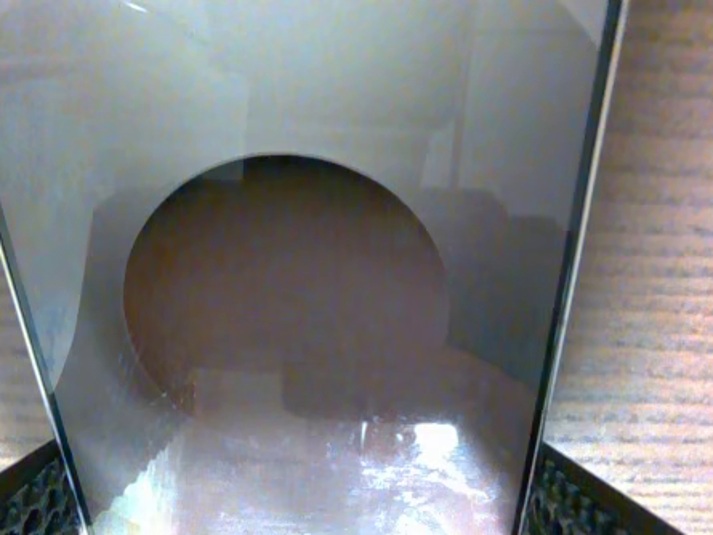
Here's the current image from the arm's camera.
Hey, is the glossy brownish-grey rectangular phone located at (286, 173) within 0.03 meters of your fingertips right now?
No
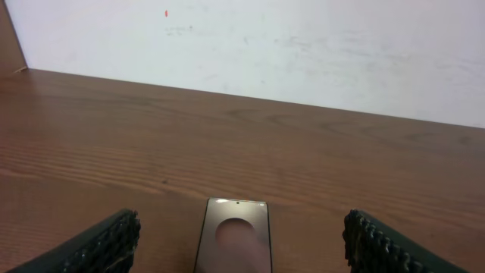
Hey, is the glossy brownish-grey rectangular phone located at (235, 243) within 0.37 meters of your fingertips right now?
Yes
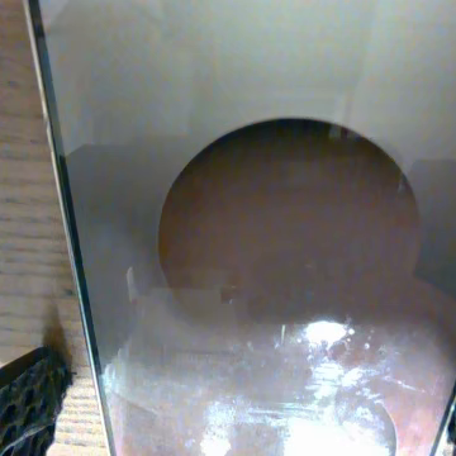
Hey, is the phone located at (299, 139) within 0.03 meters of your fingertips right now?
No
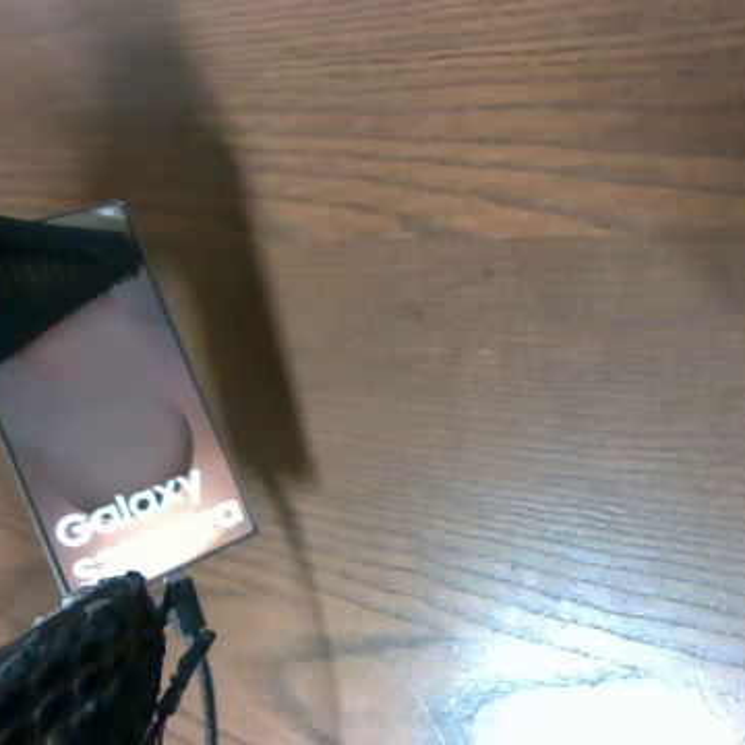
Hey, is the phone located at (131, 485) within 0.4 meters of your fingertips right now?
Yes
